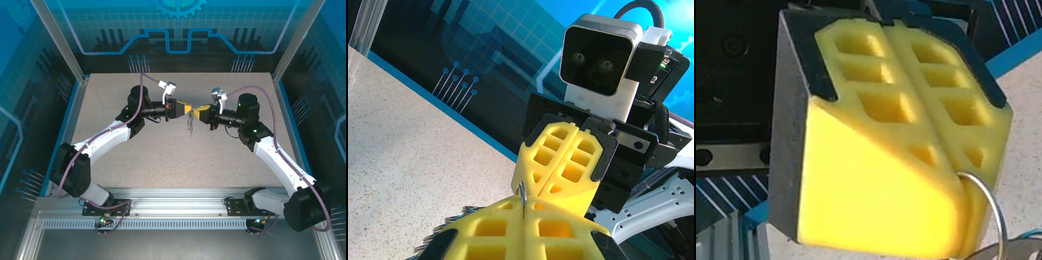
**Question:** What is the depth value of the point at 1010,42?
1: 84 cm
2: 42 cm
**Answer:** 1: 84 cm

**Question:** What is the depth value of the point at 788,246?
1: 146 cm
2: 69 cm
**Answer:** 2: 69 cm

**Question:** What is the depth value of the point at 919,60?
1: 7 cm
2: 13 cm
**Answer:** 2: 13 cm

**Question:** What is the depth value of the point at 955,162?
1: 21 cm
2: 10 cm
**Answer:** 2: 10 cm

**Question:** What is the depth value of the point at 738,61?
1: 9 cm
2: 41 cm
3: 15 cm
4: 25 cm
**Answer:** 3: 15 cm

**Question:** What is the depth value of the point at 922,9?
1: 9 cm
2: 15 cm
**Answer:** 2: 15 cm

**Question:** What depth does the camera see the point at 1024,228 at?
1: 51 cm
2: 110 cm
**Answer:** 1: 51 cm

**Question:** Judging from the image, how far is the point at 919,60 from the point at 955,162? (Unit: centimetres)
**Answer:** 4 cm

